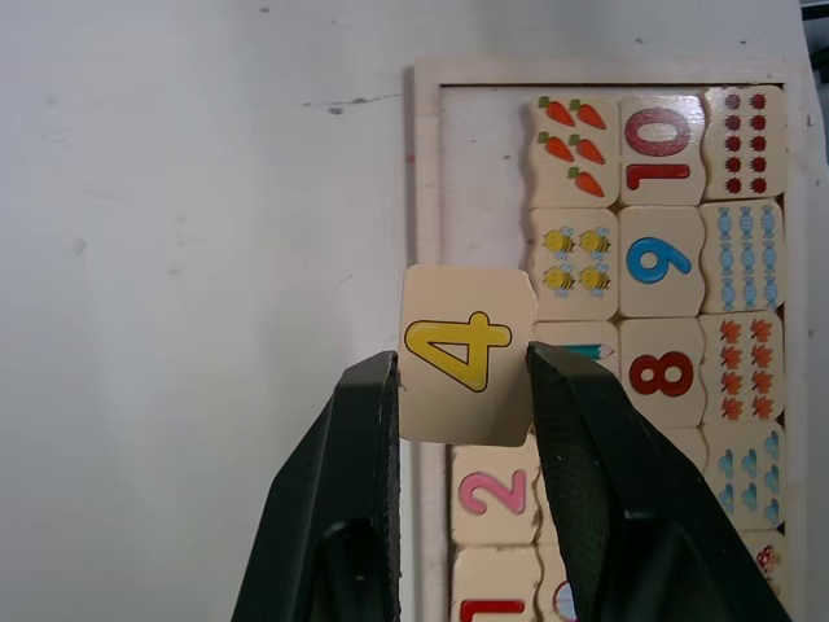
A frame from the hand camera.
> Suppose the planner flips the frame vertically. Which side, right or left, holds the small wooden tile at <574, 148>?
Right.
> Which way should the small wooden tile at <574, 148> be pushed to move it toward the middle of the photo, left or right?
Left.
